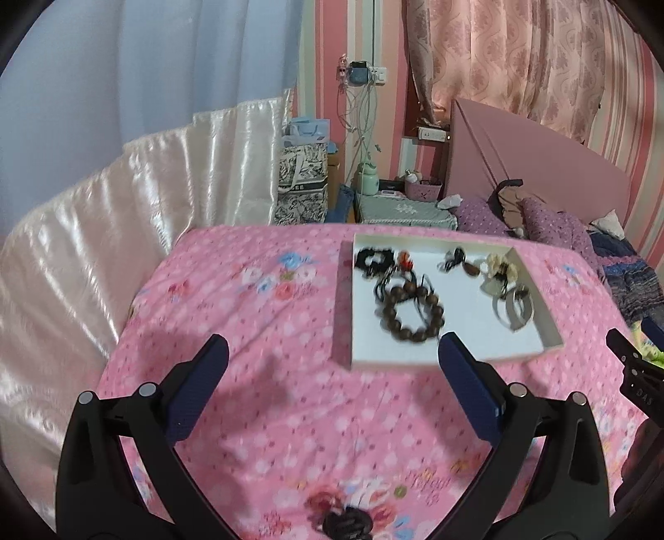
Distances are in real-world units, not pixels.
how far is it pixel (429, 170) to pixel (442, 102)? Looks like 15.6 inches.
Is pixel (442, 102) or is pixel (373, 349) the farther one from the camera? Pixel (442, 102) is further away.
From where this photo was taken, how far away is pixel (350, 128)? About 45.5 inches from the camera.
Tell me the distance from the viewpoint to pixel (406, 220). Close to 43.5 inches.
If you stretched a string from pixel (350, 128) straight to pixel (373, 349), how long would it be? It comes to 45.6 inches.
